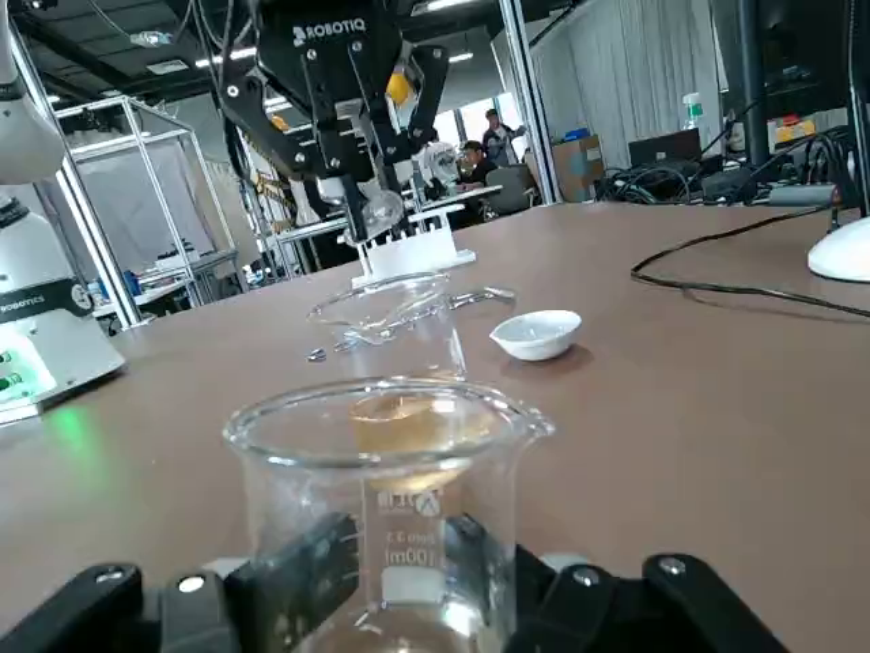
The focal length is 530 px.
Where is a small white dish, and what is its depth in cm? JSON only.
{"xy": [533, 336], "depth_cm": 40.6}
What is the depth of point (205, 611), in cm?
9.2
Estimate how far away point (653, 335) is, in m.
0.392
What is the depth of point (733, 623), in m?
0.084
